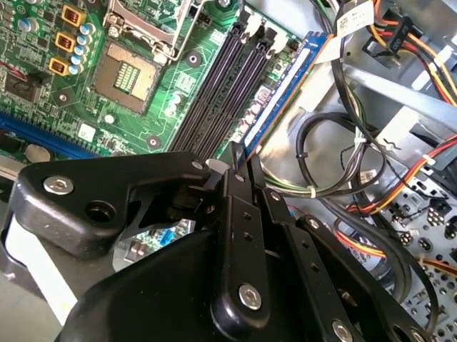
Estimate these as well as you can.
depth of the square CPU socket at pixel [126, 78]
8.3 in.
how wide is the square CPU socket at pixel [126, 78], more than 3 in?
No.
distance camera the motherboard at pixel [111, 78]
8.2 in.
